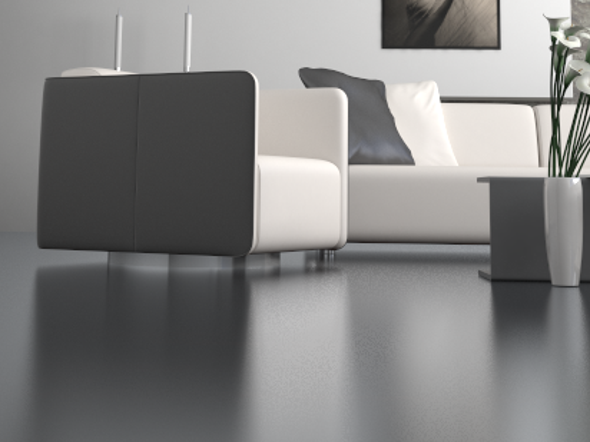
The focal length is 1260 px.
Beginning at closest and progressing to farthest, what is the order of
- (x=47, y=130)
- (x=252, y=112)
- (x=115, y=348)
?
(x=115, y=348) < (x=252, y=112) < (x=47, y=130)

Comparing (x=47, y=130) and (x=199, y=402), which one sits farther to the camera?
(x=47, y=130)

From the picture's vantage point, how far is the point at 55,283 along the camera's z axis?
11.6ft

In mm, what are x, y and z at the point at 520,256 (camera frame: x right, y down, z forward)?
(688, 103, 3962)

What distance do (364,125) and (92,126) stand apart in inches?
62.5

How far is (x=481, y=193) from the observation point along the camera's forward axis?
546cm

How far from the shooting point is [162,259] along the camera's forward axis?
4.43 metres

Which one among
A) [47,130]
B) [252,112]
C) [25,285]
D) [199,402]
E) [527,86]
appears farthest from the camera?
[527,86]

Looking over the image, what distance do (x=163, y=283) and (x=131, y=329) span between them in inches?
47.6

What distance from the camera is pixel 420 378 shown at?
1833 millimetres

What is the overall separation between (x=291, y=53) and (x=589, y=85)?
449cm

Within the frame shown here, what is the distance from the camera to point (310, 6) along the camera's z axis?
7.92m

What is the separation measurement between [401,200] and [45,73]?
11.0 feet

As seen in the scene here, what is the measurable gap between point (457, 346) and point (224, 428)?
2.85 ft

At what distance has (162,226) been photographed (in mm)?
4344

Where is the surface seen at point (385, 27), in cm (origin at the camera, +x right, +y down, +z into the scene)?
(58, -121, 790)

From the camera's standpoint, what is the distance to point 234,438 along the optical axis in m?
1.37

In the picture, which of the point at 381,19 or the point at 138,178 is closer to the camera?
the point at 138,178

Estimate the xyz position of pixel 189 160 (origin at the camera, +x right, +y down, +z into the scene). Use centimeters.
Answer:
(-36, -20, 429)

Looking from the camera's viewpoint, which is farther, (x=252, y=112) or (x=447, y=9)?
(x=447, y=9)

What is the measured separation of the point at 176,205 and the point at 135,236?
200mm

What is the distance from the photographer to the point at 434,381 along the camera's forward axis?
181 centimetres

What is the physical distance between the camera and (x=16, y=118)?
8008 mm
